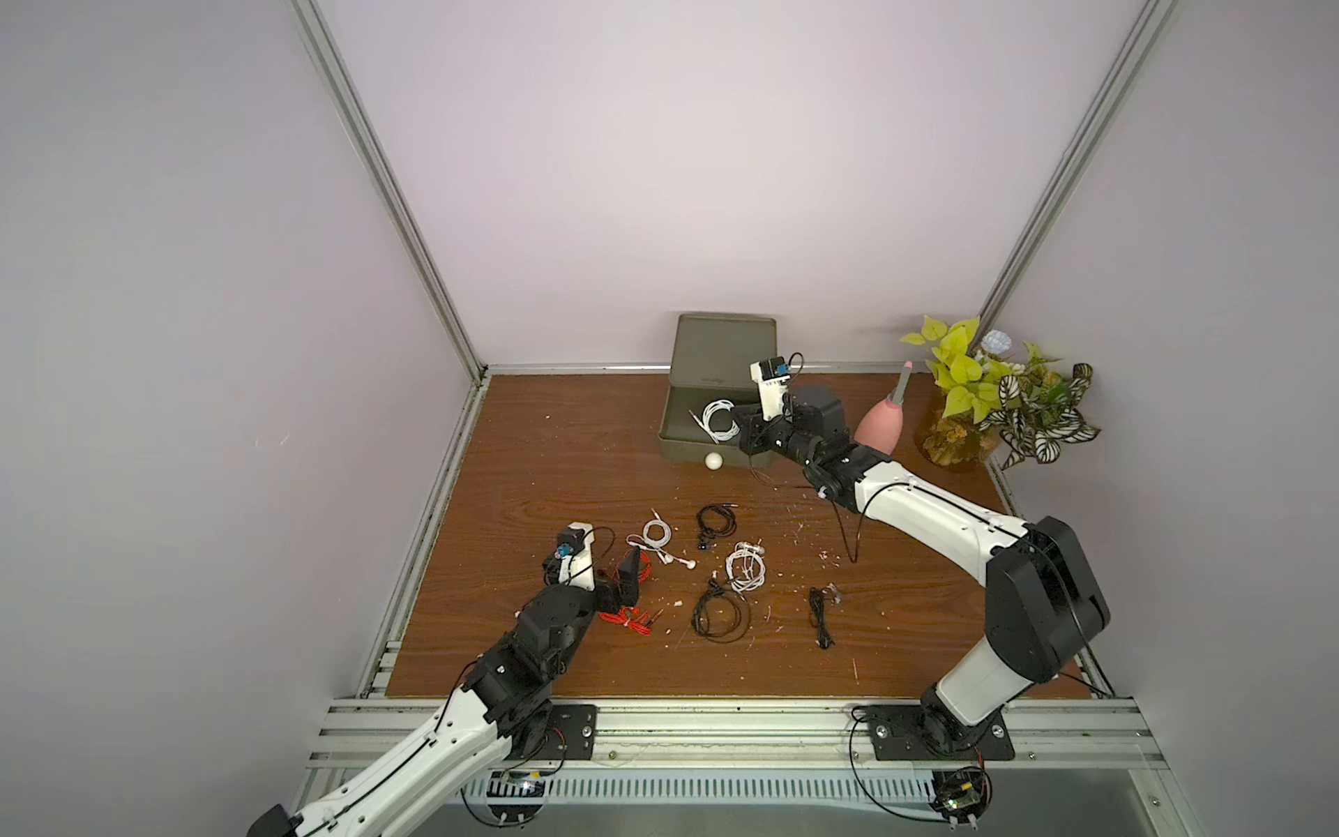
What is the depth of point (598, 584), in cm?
71.4
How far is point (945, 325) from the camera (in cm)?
96.4
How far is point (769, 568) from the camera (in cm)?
90.9
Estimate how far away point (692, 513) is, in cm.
99.1
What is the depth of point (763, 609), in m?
0.871
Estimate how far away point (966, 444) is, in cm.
98.1
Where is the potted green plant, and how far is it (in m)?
(962, 427), 0.962 m
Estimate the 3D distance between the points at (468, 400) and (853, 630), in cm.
100.0
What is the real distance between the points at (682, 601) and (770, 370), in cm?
43.2
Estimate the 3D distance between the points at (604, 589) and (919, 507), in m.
0.429
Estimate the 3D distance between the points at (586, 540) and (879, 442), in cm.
64.9
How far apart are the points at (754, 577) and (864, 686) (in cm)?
23.5
